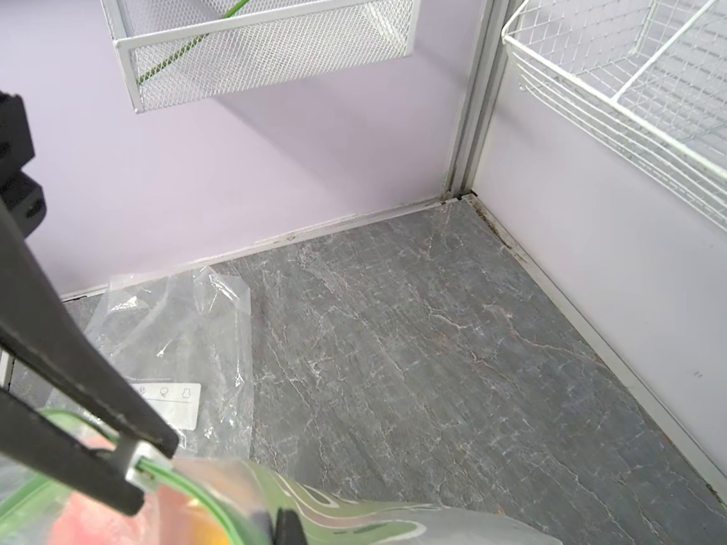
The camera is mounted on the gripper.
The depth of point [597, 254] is 59.0 cm.
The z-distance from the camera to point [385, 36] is 41.4 cm.
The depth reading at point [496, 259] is 66.9 cm.
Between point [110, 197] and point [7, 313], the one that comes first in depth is point [7, 313].
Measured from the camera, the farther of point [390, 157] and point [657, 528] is point [390, 157].
